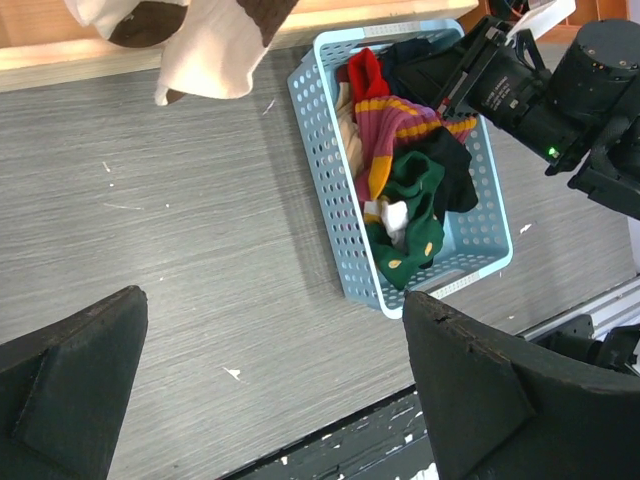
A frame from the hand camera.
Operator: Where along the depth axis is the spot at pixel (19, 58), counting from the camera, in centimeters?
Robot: 31.4
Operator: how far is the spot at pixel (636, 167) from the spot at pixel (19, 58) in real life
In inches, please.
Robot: 19.6
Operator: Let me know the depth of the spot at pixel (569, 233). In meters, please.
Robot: 0.752
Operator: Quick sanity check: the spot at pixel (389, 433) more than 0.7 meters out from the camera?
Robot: No.
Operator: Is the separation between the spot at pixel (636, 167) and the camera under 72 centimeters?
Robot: Yes.
